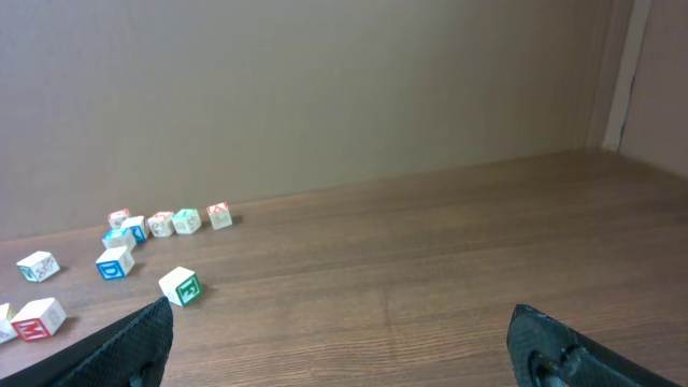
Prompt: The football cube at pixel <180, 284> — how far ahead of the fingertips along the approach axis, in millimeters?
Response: Around 238 mm

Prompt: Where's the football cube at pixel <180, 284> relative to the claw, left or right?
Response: Left

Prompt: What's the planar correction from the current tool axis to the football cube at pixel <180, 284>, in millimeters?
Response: 182 mm to the left, 184 mm down

